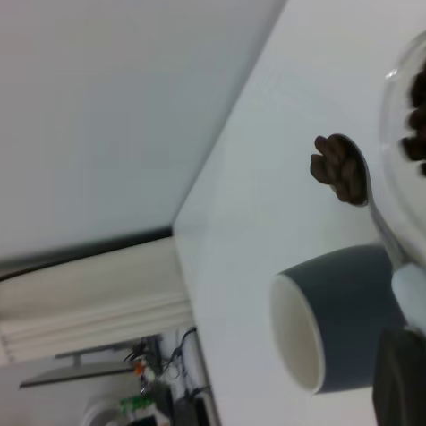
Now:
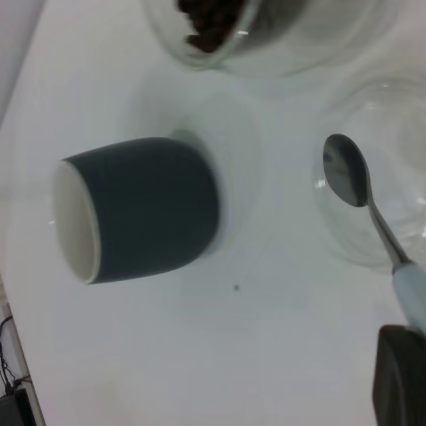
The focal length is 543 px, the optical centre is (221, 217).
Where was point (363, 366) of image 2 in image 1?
out of view
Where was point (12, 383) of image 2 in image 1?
[191, 390]
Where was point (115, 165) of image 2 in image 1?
[332, 281]
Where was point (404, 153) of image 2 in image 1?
out of view
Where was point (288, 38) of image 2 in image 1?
out of view
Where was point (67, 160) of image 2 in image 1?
[286, 274]
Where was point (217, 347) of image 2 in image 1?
out of view
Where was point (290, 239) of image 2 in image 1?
out of view
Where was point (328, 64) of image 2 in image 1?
out of view
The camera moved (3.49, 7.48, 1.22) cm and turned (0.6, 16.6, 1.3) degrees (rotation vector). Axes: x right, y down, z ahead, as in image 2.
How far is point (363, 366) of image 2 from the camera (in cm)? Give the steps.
In image 1: out of view, so can't triangulate
Depth ≈ 28.3 cm
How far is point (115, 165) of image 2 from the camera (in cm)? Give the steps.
In image 1: (332, 281)
Lens distortion: small
Corrected for the turn = (332, 281) rotated by (-0.6, -16.6, -1.3) degrees = (175, 285)
Shift in y = 285 - 165 = 120 px
Pixels from centre = 285 - 217 = 68 px
Depth = (focal length × move down - pixels from centre × move ahead) / shift = (543 × 7.48 - 68 × 1.22) / 120 = (4061.64 - 82.96) / 120 = 3978.68 / 120 = 33.2 cm
